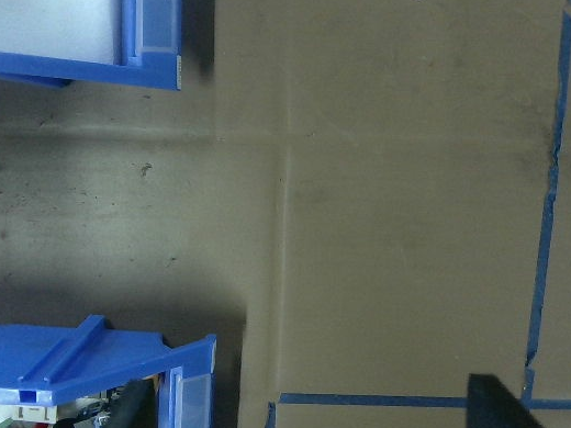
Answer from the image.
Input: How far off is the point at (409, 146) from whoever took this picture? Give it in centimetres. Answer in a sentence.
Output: Looking through the camera, the point at (409, 146) is about 43.7 centimetres away.
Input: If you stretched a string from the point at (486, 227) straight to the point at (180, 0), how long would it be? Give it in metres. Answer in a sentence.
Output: The actual distance between the point at (486, 227) and the point at (180, 0) is close to 0.318 metres.
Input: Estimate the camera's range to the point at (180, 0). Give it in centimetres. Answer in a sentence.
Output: From where the picture was taken, the point at (180, 0) is about 37.9 centimetres away.
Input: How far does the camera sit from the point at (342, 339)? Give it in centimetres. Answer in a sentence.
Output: The point at (342, 339) lies at roughly 46.4 centimetres from the camera.
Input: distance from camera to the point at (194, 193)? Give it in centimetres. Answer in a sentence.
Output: From where the picture was taken, the point at (194, 193) is about 43.7 centimetres away.
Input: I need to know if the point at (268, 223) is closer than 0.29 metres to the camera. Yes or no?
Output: No
